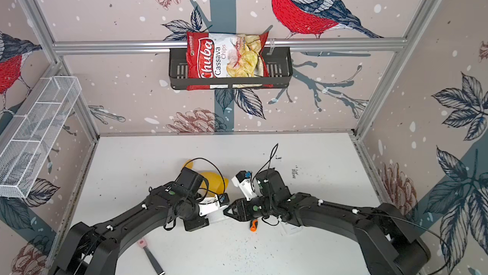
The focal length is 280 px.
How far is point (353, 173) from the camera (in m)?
1.097
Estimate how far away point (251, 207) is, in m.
0.801
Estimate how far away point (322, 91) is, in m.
1.130
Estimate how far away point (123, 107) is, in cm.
117.5
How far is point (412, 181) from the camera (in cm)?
94.8
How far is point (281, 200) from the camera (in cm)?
73.6
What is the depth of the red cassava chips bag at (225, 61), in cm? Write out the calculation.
Real size ~ 24.8 cm
Edges: (186, 61), (264, 61)
Size in pixels = 264 - 186 = 78 px
Depth = focal length * real size / size in pixels = 280 * 24.8 / 78 = 89.0 cm
